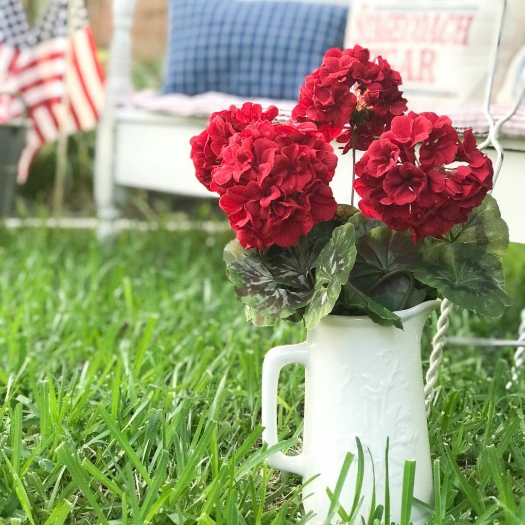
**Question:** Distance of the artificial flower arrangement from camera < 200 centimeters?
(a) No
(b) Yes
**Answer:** b

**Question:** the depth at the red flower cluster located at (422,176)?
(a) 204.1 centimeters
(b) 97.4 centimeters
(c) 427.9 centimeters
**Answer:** b

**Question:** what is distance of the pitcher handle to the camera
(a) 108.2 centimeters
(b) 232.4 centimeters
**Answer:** a

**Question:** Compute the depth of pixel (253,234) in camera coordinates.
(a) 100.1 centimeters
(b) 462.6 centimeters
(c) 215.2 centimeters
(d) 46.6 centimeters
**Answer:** a

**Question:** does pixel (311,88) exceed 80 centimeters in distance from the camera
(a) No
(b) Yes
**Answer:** b

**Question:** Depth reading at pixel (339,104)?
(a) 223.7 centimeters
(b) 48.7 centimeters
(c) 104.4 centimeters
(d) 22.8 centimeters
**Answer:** c

